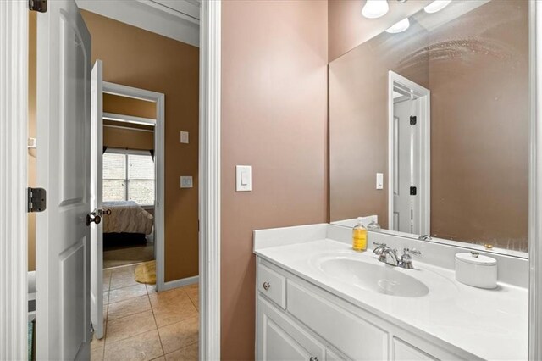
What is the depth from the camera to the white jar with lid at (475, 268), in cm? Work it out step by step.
Edge pixels: (454, 271), (497, 271)
True size across the line of sight ≈ 14.6 cm
Size in the image = 497 - 454 = 43 px
Focal length ≈ 260 px
Distance = focal length * true size / size in the image = 260 * 14.6 / 43 = 88.3 cm
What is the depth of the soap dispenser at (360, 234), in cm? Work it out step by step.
Edge pixels: (360, 217), (359, 251)
True size across the line of sight ≈ 17.8 cm
Size in the image = sqrt((360 - 359)^2 + (251 - 217)^2) = 34 px
Distance = focal length * true size / size in the image = 260 * 17.8 / 34 = 136.1 cm
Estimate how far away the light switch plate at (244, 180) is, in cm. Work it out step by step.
Edge pixels: (243, 165), (243, 191)
True size across the line of sight ≈ 13.4 cm
Size in the image = 191 - 165 = 26 px
Distance = focal length * true size / size in the image = 260 * 13.4 / 26 = 134.0 cm
